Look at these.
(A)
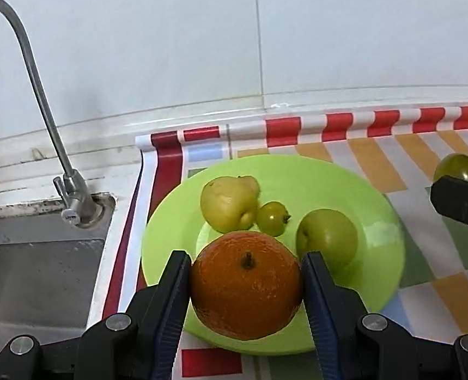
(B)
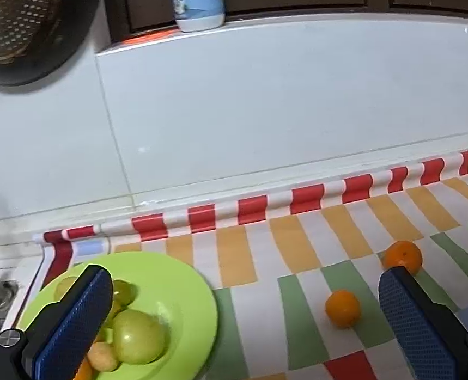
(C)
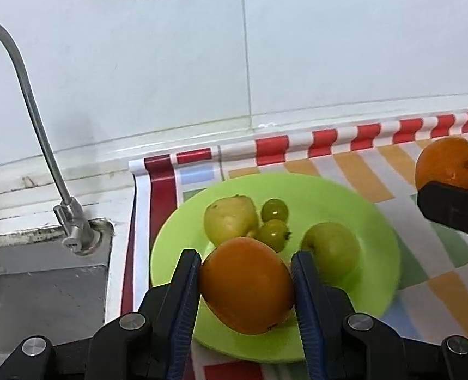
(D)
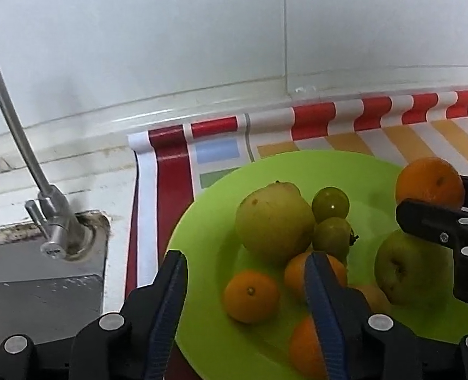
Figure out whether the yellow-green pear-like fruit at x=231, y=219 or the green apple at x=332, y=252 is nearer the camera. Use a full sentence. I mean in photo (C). Depth-wise, of the green apple at x=332, y=252 and the yellow-green pear-like fruit at x=231, y=219, the nearer is the green apple.
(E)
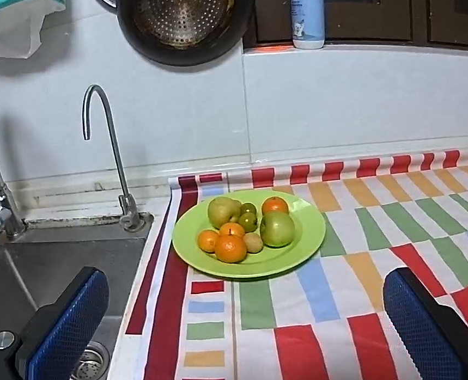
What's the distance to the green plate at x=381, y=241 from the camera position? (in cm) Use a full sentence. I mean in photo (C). The range from the camera to the green plate at x=381, y=241 is 28.4 centimeters.
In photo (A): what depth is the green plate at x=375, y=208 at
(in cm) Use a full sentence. The estimated depth of the green plate at x=375, y=208 from the camera is 28.5 centimeters.
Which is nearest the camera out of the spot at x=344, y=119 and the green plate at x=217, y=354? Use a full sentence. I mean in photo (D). Looking at the spot at x=344, y=119 and the green plate at x=217, y=354, what sits nearer the lens is the green plate at x=217, y=354.
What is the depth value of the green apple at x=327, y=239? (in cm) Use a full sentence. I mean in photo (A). The estimated depth of the green apple at x=327, y=239 from the camera is 23.0 centimeters.
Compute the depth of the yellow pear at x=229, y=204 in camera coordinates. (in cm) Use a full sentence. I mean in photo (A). From the lens, the yellow pear at x=229, y=204 is about 27.3 centimeters away.
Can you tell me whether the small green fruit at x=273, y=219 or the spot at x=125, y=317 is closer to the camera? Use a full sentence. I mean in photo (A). Comparing the small green fruit at x=273, y=219 and the spot at x=125, y=317, the smaller distance from the camera belongs to the spot at x=125, y=317.
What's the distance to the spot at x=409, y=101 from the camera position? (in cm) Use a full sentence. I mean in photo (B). The camera sees the spot at x=409, y=101 at a depth of 41.8 centimeters.
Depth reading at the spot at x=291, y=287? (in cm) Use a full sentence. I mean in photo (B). The estimated depth of the spot at x=291, y=287 from the camera is 33.5 centimeters.
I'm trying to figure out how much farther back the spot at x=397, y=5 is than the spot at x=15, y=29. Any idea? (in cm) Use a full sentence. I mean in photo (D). The depth of the spot at x=397, y=5 minus the depth of the spot at x=15, y=29 comes out to 4.4 centimeters.
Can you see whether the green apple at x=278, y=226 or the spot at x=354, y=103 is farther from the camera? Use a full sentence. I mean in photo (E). Depth comparison of the green apple at x=278, y=226 and the spot at x=354, y=103: the farther is the spot at x=354, y=103.
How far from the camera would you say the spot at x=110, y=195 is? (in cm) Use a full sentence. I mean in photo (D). The spot at x=110, y=195 is at a depth of 29.7 centimeters.
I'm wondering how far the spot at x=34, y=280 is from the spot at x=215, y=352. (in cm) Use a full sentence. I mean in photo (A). The real-world distance between the spot at x=215, y=352 and the spot at x=34, y=280 is approximately 21.6 centimeters.
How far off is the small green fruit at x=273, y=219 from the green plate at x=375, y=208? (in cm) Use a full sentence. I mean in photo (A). The direct distance between the green plate at x=375, y=208 and the small green fruit at x=273, y=219 works out to 9.7 centimeters.
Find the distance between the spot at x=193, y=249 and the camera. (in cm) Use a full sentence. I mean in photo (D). Measured from the camera, the spot at x=193, y=249 is 21.9 centimeters away.
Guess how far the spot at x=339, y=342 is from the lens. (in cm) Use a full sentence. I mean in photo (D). The distance between the lens and the spot at x=339, y=342 is 7.7 centimeters.
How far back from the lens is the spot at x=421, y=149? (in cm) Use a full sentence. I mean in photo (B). The distance from the camera to the spot at x=421, y=149 is 45.2 centimeters.
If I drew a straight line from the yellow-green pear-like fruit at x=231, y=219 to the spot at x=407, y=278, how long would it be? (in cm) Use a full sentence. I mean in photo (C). The segment joining the yellow-green pear-like fruit at x=231, y=219 and the spot at x=407, y=278 has a length of 16.7 centimeters.
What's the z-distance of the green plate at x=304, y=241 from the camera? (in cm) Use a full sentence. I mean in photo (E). The range from the camera to the green plate at x=304, y=241 is 45.1 centimeters.
